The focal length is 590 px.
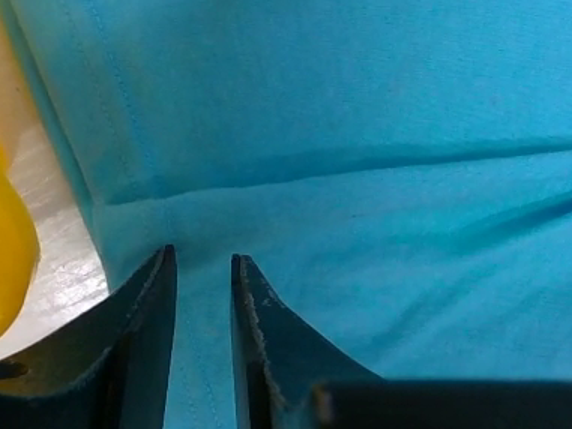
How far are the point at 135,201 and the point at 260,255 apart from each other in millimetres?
39

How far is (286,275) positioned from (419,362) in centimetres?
5.5

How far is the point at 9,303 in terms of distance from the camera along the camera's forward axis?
0.10 metres

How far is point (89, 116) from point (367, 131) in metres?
0.07

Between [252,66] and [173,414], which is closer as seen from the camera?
[252,66]

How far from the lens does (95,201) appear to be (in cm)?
15.5

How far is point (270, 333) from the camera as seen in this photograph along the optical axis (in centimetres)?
9.3

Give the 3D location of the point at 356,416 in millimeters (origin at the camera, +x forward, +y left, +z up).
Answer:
(33, -4, -11)

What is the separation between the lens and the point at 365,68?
0.16 metres

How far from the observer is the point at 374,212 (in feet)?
0.57

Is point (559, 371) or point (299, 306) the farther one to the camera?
point (559, 371)

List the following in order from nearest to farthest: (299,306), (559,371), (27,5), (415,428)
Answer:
(415,428), (27,5), (299,306), (559,371)

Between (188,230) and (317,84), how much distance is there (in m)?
0.05

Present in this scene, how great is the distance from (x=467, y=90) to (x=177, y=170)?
0.272 ft

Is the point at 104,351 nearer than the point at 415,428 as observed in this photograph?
No

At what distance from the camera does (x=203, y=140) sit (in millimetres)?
156

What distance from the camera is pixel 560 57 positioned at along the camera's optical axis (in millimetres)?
169

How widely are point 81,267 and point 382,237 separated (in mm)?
87

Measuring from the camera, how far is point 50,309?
0.17 metres

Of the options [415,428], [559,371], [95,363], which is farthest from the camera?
[559,371]

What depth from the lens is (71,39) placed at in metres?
0.14

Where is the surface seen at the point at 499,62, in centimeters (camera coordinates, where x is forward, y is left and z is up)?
(16.5, -5.8, 4.2)

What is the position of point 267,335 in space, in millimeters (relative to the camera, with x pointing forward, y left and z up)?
(92, 3, -19)
